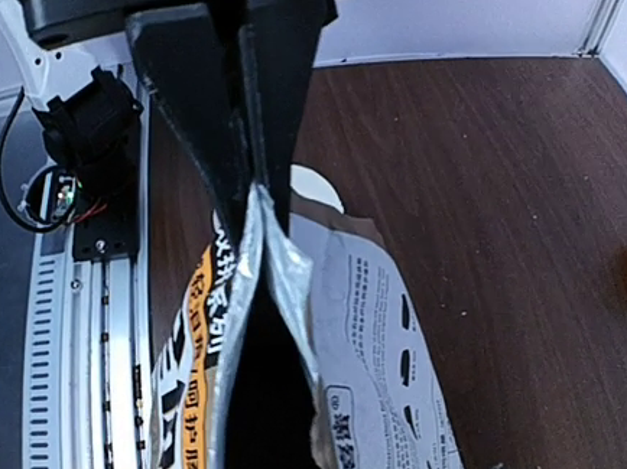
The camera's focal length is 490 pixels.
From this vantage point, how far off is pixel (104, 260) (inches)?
Approximately 18.0 in
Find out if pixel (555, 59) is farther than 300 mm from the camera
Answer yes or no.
Yes
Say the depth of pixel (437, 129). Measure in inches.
Approximately 22.5 in
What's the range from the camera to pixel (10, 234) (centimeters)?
Approximately 46.9 cm
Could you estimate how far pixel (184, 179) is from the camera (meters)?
Approximately 0.518 m
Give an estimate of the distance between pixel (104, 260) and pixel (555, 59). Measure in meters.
Approximately 0.693 m
